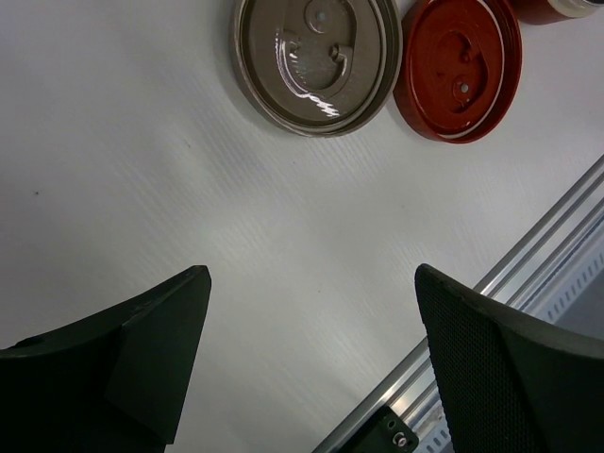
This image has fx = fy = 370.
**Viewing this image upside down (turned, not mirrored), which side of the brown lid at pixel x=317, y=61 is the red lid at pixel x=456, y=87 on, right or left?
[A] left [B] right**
A

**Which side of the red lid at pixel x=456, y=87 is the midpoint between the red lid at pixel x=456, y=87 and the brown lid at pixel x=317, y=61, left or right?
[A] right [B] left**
B

